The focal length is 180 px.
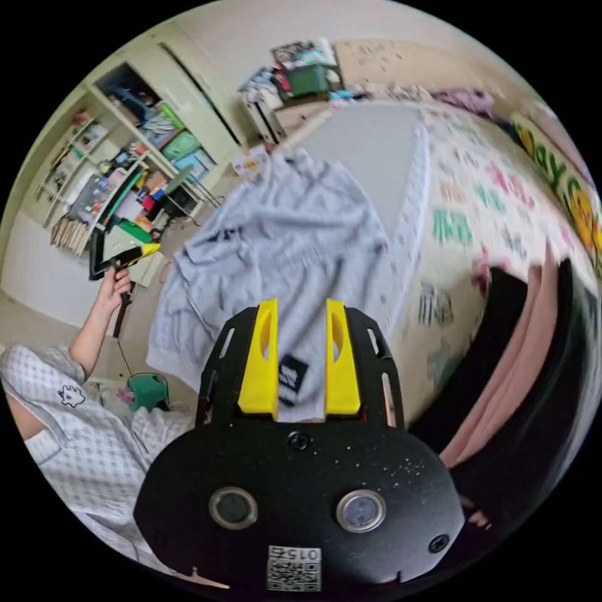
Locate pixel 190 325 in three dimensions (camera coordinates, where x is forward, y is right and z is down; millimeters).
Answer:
(351, -250, 43)

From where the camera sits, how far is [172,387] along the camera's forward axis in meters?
1.016

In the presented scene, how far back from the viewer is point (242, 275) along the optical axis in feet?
1.155

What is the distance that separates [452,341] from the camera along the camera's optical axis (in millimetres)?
212

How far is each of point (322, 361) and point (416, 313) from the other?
0.166 meters

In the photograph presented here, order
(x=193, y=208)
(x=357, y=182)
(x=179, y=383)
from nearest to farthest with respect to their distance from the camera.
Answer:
(x=357, y=182), (x=179, y=383), (x=193, y=208)

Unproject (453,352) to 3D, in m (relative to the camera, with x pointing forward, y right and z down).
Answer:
(0.206, 0.232, 0.072)

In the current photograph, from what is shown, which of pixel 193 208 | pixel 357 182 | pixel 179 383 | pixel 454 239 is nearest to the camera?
pixel 454 239

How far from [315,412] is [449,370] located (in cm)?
21.5

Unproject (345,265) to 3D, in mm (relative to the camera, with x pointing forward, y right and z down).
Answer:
(291, 74, -68)

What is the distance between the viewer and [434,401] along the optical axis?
0.192m

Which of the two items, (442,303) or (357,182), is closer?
(442,303)

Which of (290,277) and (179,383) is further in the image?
(179,383)

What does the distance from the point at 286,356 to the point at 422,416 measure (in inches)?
8.96

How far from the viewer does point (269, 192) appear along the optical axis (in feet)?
1.404

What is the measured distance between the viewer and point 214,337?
1.057ft

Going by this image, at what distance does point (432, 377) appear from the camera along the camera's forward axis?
0.209 metres

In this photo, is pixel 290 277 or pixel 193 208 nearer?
pixel 290 277

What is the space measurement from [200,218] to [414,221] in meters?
1.958

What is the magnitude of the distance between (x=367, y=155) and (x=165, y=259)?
2052mm

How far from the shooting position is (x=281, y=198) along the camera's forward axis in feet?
1.326

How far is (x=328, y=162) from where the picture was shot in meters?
0.393

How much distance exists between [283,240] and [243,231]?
0.126m
